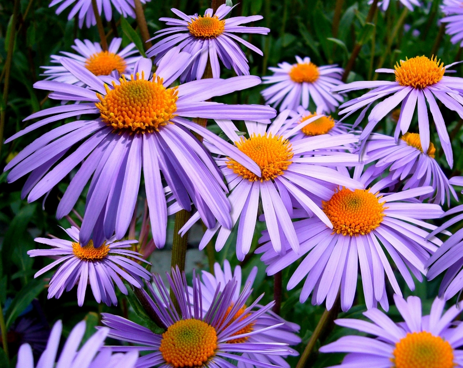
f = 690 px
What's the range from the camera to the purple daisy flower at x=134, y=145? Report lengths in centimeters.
14.9 cm.
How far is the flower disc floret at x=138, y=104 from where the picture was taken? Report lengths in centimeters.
15.3 cm.
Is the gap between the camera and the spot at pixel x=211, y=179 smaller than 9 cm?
No.
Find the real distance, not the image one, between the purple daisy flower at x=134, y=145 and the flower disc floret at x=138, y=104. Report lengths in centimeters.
1.0 cm.
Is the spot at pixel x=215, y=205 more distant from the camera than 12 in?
No.
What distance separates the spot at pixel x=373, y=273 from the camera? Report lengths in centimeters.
17.1 cm.
